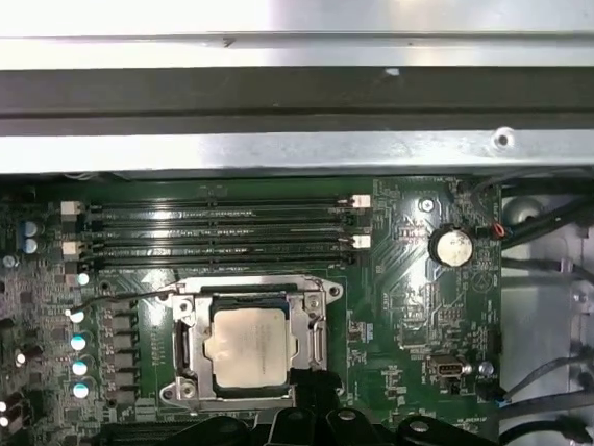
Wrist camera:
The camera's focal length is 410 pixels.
Give me the range from the camera to the socket at (316, 341).
1: 22.8 centimeters
2: 36.0 centimeters

1

If you stretched a string from the point at (130, 149) straight to the socket at (316, 341), how long would it be?
1: 4.3 centimeters
2: 2.1 centimeters
3: 17.6 centimeters
4: 8.7 centimeters

3

Compute the depth of the cpu at (250, 350) in camera coordinates.
1: 5.5 centimeters
2: 2.7 centimeters
3: 22.4 centimeters
4: 11.1 centimeters

3

distance camera the point at (202, 373)
1: 22.4 centimeters
2: 48.5 centimeters

1

